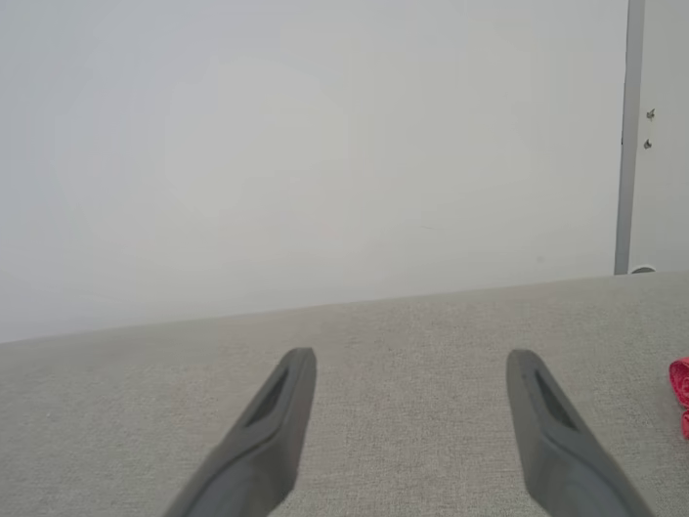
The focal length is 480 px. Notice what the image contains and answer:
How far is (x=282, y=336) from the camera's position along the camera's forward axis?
0.470 m

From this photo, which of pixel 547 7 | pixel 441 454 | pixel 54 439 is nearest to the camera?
pixel 441 454

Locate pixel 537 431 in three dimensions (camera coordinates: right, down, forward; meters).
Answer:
(0.033, 0.030, 0.078)

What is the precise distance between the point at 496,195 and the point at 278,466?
60.0 cm

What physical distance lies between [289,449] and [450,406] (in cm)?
25.5

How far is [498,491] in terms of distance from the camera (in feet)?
0.833

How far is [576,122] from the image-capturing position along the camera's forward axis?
0.581m

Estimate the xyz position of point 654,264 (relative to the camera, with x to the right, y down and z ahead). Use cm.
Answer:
(44.6, 0.8, 64.9)

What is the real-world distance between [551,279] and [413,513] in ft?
1.633

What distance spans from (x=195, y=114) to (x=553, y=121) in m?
0.451

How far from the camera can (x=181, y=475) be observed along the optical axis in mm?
324

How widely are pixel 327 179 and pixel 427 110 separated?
0.157 m

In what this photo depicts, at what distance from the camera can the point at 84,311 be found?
0.787m

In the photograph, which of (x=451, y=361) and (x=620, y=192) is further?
(x=620, y=192)

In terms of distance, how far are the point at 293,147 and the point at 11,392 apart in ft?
1.316

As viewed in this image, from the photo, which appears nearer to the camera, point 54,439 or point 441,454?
point 441,454

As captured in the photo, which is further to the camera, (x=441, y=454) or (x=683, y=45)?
(x=683, y=45)

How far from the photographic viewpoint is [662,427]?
10.47 inches

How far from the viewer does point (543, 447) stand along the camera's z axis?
76 mm

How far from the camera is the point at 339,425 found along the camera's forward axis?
329 millimetres

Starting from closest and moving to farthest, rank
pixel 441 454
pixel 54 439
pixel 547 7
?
pixel 441 454 < pixel 54 439 < pixel 547 7

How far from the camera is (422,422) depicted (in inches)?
12.29

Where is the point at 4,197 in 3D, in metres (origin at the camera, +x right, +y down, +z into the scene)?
(-0.469, -0.083, 0.724)
